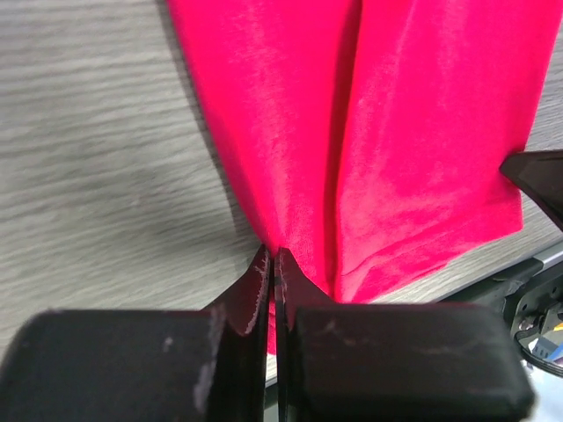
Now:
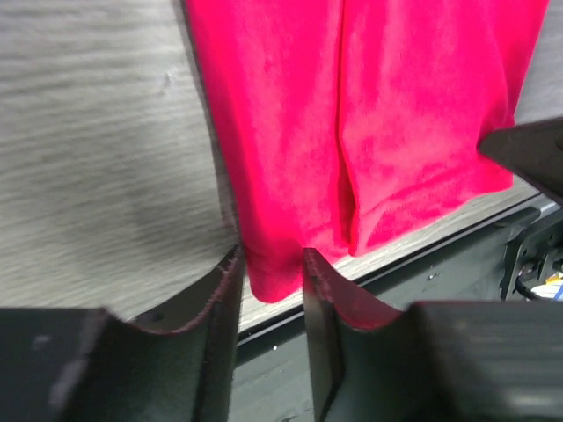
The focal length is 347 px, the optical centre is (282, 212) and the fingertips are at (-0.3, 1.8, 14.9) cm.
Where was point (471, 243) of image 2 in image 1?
[470, 298]
